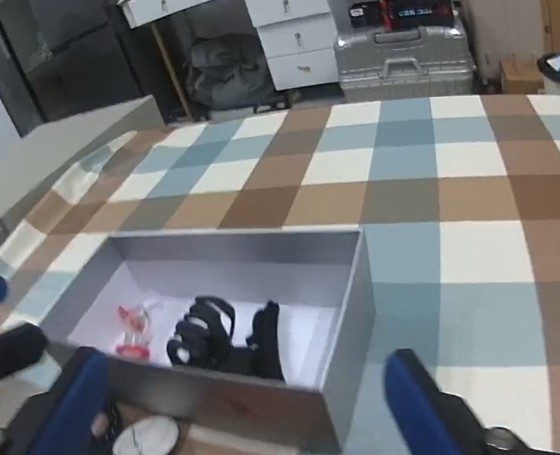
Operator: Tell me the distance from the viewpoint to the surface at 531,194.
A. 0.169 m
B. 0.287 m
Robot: B
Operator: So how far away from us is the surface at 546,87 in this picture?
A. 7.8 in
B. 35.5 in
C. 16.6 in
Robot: B
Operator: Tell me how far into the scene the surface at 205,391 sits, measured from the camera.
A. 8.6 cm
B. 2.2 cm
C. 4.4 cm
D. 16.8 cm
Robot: D
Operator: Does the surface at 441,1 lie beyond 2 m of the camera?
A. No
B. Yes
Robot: A
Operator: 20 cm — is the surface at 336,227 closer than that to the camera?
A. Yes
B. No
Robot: B
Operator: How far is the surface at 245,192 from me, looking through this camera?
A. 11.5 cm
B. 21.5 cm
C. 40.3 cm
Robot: C
